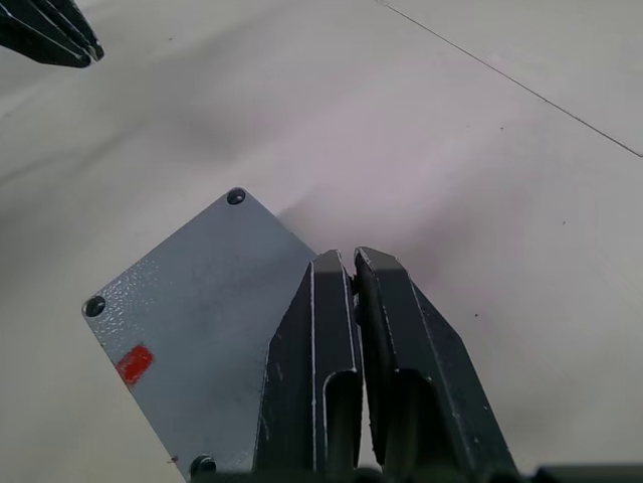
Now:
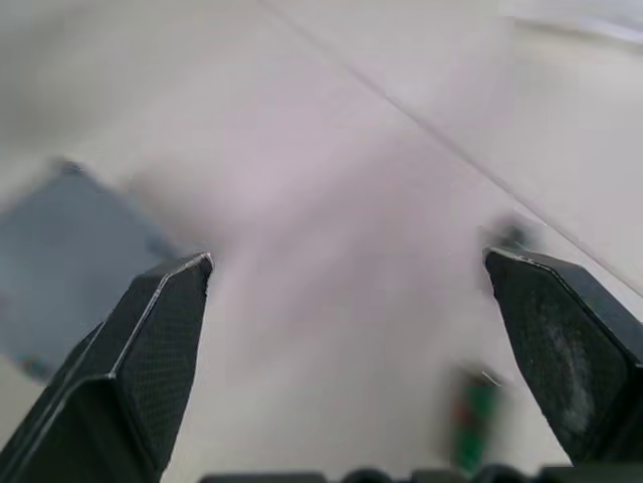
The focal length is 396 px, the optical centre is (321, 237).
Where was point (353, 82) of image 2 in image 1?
[507, 93]
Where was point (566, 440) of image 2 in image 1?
on the gripper
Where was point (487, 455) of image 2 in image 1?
out of view
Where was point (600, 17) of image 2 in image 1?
out of view
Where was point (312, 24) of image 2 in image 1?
[450, 33]
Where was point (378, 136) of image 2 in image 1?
[549, 156]
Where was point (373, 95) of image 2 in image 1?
[535, 108]
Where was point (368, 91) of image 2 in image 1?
[528, 103]
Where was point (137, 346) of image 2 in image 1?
on the gripper
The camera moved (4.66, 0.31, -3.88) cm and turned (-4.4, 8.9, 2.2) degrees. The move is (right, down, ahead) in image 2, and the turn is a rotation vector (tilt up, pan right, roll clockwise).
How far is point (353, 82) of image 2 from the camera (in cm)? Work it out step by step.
In image 1: (507, 93)
Lens distortion: small
Without the rotation = (507, 93) rotated by (4.4, -8.9, -2.2) degrees = (435, 61)
Parallax in x = 435 − 353 = 82 px
Pixels from centre = 435 − 321 = 114 px
Depth = (focal length × move right − pixels from centre × move ahead) ÷ parallax = (396 × 4.66 − 114 × (-3.88)) ÷ 82 = (1845.36 − (-442.32)) ÷ 82 = 2287.68 ÷ 82 = 27.9 cm
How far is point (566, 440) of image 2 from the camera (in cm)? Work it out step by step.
In image 1: it moves with the camera, so can't triangulate
Depth ≈ 7.0 cm
